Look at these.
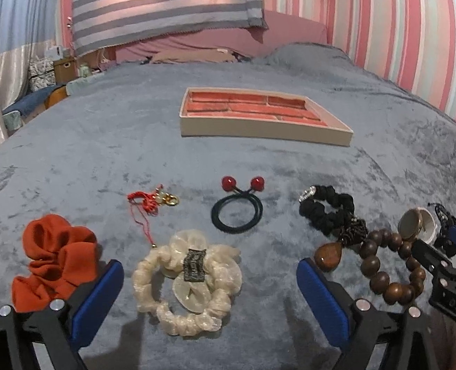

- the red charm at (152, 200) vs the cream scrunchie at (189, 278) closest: The cream scrunchie.
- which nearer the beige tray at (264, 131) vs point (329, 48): The beige tray at (264, 131).
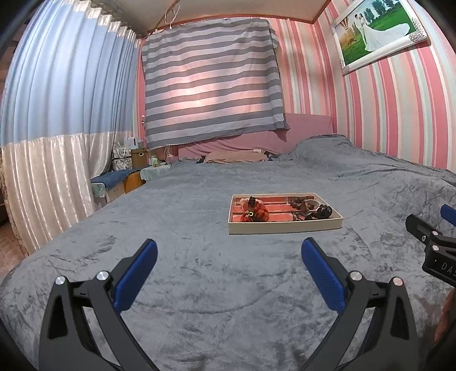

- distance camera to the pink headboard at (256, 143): 201.4 cm.
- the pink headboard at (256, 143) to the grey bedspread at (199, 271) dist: 187.3 cm.
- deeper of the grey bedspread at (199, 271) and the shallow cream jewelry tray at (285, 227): The shallow cream jewelry tray.
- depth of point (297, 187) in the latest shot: 83.7 cm.
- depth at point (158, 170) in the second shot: 196.3 cm.
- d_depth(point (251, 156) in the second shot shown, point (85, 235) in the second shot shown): 144.7 cm.
